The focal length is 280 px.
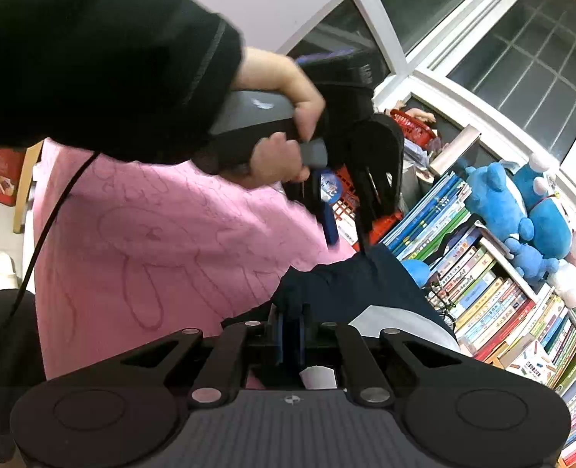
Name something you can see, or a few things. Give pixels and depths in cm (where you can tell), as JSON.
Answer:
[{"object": "dark navy garment", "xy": [347, 286]}, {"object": "pink sheet", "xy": [151, 239], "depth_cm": 17.4}, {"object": "bookshelf", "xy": [489, 297], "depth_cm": 50.4}, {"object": "red basket", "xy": [412, 124], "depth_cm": 62.6}]

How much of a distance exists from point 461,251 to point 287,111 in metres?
0.545

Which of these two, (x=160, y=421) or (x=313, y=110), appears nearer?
(x=160, y=421)

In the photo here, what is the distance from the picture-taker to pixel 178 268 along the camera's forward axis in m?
0.173

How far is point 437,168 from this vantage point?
0.557 meters

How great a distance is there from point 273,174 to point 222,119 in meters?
0.048

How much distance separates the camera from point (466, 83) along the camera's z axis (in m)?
0.786

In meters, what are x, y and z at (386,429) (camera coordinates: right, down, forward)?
(0.019, 0.037, 0.043)

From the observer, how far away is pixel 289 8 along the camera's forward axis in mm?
462

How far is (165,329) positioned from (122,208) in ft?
0.311

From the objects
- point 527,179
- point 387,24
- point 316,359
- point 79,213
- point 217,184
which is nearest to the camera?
point 316,359

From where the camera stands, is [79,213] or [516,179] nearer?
[79,213]

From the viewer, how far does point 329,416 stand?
48 millimetres

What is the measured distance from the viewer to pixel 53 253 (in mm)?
108

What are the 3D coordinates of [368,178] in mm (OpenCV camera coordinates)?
(63, -43, 218)

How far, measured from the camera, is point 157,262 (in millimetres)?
162

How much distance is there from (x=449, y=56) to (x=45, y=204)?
3.813 ft

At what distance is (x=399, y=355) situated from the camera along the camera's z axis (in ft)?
0.231
